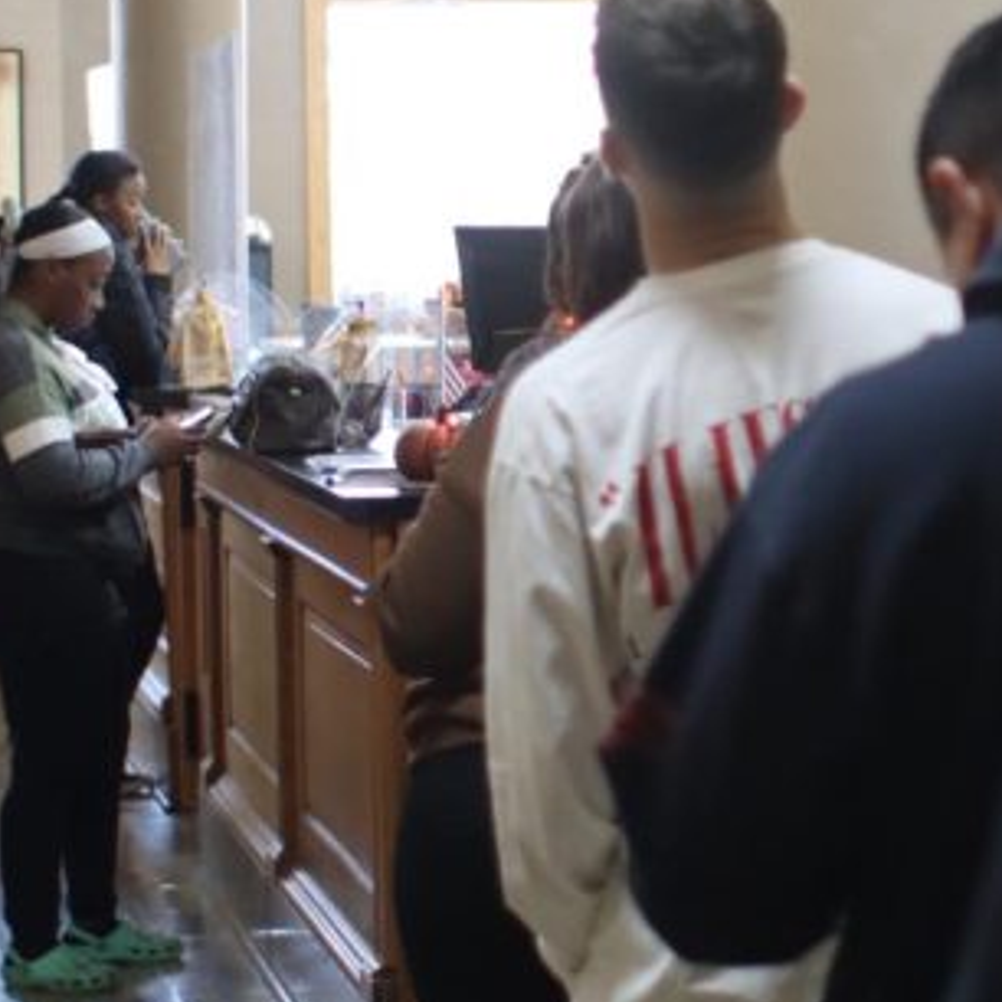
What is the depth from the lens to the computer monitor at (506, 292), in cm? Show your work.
Edges: (484, 224), (488, 377)
Actual size across the view ≈ 32.8 cm
Apparent size = √((488 − 484)² + (377 − 224)²) = 153 px
Focal length ≈ 3530 px
Distance = focal length × actual size ÷ apparent size = 3530 × 32.8 ÷ 153 = 756.8 cm
